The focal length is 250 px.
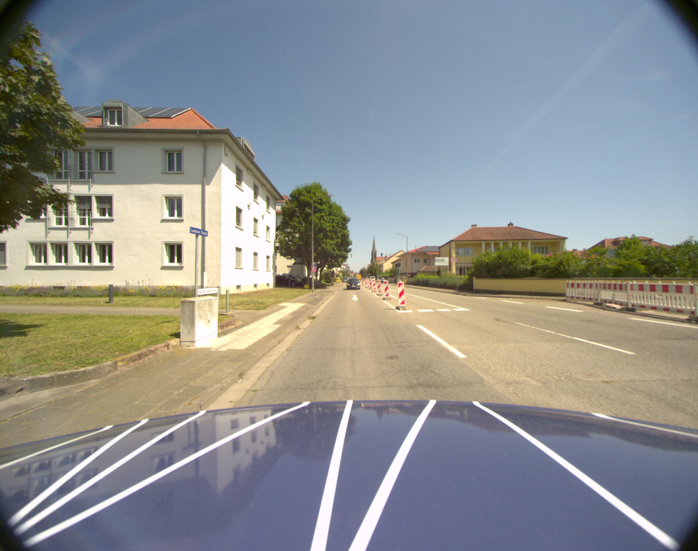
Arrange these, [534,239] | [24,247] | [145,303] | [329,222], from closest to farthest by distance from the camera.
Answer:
1. [145,303]
2. [24,247]
3. [329,222]
4. [534,239]

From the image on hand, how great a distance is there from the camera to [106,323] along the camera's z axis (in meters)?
7.59

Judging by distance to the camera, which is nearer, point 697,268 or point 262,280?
point 697,268

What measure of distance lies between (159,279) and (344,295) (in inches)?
522

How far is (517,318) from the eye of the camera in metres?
8.78

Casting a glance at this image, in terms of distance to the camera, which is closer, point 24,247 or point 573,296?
point 573,296

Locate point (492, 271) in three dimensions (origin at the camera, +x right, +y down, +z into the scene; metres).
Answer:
(11.13, -0.52, 19.21)

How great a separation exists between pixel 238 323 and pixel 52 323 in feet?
17.7

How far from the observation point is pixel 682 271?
1400 cm

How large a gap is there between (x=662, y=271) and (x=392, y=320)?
16.7m

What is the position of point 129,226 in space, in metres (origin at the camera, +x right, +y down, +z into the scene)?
(-14.08, -3.27, 15.64)

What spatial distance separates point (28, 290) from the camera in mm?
15020

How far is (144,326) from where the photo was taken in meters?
7.18

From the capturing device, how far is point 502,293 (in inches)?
705

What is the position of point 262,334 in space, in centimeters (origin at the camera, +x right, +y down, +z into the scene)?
(-253, 159, 701)

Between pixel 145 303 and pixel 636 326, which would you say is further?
pixel 145 303

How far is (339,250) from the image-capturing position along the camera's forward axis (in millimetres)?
32952

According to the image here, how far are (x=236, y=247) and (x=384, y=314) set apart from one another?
12.8m

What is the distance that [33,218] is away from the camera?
5.19 meters

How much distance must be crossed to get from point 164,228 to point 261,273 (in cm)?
844

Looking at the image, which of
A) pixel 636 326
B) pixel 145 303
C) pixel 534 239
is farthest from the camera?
pixel 534 239

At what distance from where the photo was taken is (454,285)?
25.7 metres

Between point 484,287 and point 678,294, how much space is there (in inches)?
472
